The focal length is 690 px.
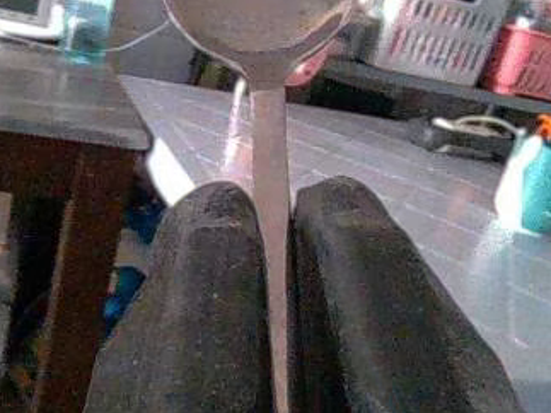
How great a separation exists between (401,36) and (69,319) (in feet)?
2.345

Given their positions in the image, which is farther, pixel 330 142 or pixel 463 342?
pixel 330 142

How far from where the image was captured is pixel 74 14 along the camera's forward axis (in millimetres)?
990

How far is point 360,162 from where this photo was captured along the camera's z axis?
0.890 metres

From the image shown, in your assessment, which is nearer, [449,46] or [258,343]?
[258,343]

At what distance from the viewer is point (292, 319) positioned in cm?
8.6

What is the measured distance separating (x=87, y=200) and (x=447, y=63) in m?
0.726

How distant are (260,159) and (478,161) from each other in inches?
39.94

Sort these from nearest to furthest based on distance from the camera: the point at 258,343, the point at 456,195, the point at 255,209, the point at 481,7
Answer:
the point at 258,343 → the point at 255,209 → the point at 456,195 → the point at 481,7

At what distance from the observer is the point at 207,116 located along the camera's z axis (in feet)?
2.993

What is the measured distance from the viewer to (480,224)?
2.518 ft

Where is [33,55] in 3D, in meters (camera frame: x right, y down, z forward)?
(-0.358, -0.223, 0.975)

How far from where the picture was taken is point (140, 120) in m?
0.832

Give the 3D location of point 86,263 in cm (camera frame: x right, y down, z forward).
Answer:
(-22.9, 6.9, 82.0)

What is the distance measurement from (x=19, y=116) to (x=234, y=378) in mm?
702

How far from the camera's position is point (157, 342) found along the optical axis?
65 mm

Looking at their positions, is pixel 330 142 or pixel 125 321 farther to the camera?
pixel 330 142

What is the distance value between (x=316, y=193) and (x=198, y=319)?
35mm

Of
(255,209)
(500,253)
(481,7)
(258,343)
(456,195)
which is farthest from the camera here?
(481,7)

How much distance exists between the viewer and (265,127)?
11.7cm

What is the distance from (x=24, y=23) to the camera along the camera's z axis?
1017 mm

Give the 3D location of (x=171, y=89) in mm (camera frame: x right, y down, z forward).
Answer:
(-156, -176, 1014)

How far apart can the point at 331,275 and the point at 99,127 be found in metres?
0.705
